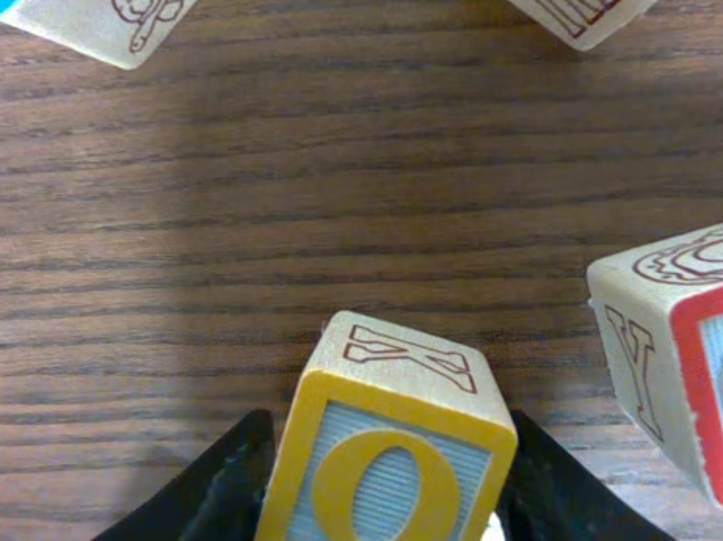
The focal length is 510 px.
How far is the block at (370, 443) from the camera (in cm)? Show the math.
Physical size ≈ 3.2 cm
Endpoints: (287, 420), (504, 482)
Apparent size = sqrt((504 - 287)^2 + (482 - 420)^2) = 226 px
Distance = focal length * physical size / apparent size = 510 * 3.2 / 226 = 7.2 cm
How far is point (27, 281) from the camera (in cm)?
9.7
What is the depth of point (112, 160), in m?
0.093
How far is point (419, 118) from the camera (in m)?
0.089
